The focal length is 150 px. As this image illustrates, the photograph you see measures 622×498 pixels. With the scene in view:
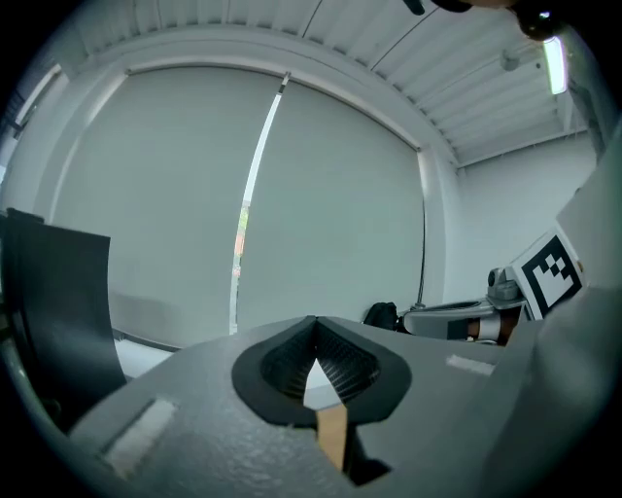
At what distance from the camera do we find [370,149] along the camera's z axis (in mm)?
1127

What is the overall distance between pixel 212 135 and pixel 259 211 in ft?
1.926

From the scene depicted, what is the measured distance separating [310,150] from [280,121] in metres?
0.308

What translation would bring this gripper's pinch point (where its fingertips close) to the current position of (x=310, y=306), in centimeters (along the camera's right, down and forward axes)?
(-1.8, 31.7, 75.8)

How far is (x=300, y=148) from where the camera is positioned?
0.880m

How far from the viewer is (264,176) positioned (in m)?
0.792

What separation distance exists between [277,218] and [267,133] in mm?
583

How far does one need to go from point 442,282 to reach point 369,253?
925 millimetres

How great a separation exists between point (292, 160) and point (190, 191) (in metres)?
0.626

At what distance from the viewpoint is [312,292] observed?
0.878 m

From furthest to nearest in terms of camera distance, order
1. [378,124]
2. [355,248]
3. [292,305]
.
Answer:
[378,124]
[355,248]
[292,305]

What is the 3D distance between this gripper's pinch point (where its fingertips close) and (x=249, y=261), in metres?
0.730

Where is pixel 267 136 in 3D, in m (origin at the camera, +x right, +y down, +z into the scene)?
(-0.286, -0.714, 0.797)

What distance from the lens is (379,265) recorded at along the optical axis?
1093 mm

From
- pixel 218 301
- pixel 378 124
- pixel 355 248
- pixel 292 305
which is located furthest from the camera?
pixel 378 124

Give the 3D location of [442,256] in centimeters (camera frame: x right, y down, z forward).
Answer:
(131.6, 9.5, 119.3)

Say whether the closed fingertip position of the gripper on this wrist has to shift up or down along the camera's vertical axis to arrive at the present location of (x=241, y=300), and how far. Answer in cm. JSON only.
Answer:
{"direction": "down", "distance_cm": 23.5}

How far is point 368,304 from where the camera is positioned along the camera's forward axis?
1.040m

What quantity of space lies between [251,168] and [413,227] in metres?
1.507

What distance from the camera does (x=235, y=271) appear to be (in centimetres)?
72.3

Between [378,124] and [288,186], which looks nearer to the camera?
[288,186]

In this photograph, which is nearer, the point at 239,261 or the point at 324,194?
the point at 239,261

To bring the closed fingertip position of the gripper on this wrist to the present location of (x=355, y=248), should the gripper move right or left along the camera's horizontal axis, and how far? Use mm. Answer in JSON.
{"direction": "right", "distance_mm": 294}

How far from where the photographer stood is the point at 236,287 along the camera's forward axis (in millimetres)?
721

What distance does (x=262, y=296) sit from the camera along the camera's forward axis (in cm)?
77.0

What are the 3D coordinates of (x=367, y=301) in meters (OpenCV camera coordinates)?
(0.422, 0.411, 1.036)

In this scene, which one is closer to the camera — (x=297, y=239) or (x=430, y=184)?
(x=297, y=239)
